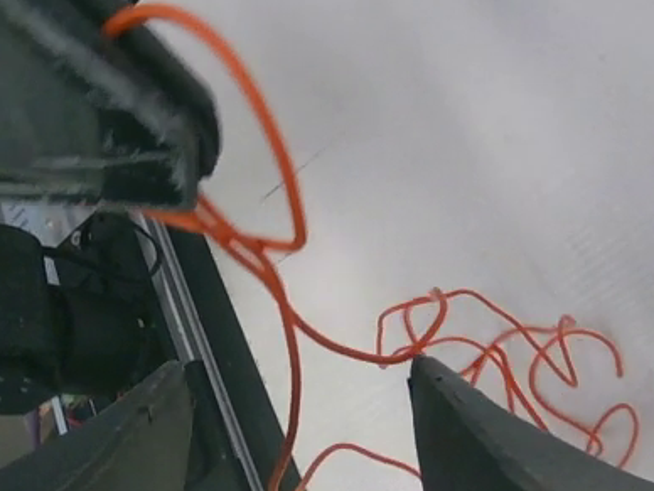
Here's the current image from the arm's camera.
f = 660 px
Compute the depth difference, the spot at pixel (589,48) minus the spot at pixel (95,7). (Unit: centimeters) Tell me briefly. 23.0 centimeters more distance.
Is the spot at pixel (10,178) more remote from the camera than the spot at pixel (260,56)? No.
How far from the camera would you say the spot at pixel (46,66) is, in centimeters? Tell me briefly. It's about 7.9 centimeters away.
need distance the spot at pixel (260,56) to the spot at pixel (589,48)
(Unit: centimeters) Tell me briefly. About 19.4 centimeters apart.
